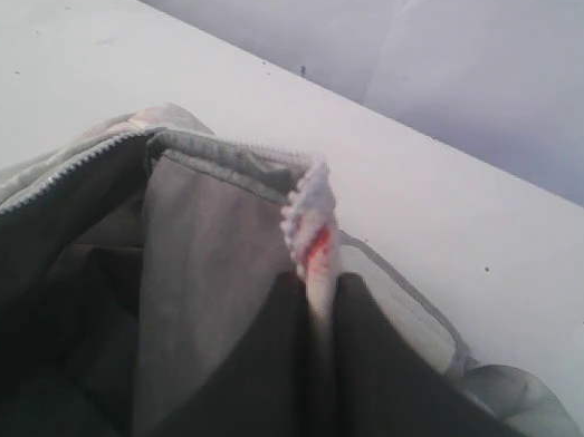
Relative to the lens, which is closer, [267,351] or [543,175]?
[267,351]

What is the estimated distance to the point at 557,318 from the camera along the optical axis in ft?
1.461

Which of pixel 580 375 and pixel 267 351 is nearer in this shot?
pixel 267 351

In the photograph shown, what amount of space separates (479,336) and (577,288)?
4.15 inches

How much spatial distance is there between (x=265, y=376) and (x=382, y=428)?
0.020 meters

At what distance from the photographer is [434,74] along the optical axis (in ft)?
1.726

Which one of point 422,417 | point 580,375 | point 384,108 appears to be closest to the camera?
point 422,417

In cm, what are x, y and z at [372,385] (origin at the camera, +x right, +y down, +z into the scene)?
(1.1, 2.3, 7.7)

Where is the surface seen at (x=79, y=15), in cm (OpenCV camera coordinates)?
(-21.2, -20.4, 54.8)

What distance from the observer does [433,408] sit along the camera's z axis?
2.77 inches

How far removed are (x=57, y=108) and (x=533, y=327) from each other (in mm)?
437

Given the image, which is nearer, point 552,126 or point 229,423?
point 229,423

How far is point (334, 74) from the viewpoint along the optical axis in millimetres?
581

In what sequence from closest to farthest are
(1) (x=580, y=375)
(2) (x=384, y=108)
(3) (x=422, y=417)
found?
1. (3) (x=422, y=417)
2. (1) (x=580, y=375)
3. (2) (x=384, y=108)

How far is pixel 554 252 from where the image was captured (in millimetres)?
478

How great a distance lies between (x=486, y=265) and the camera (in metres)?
0.464

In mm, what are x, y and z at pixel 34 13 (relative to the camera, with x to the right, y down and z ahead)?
(-252, -201, 538)

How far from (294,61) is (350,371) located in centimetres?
54.6

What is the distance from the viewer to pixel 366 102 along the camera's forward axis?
590mm

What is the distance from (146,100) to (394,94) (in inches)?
9.82

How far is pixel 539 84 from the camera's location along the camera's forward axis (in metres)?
0.487

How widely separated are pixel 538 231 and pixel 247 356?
18.12 inches

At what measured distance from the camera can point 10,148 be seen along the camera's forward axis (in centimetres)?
45.3
